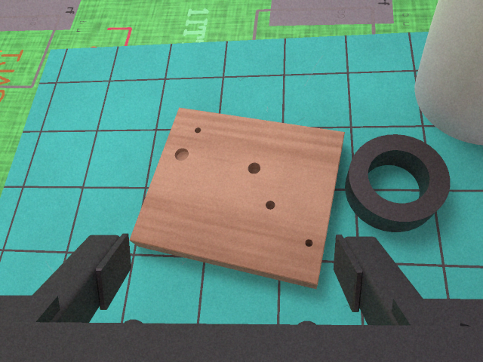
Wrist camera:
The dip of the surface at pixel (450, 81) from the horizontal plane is 85°.
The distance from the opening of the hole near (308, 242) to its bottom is 0.3 in.
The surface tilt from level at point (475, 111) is 85°.
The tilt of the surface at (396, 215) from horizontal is 0°.
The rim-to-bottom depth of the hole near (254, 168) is 0.3 in.
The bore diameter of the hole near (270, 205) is 0.2 in.
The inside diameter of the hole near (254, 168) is 0.3 in.
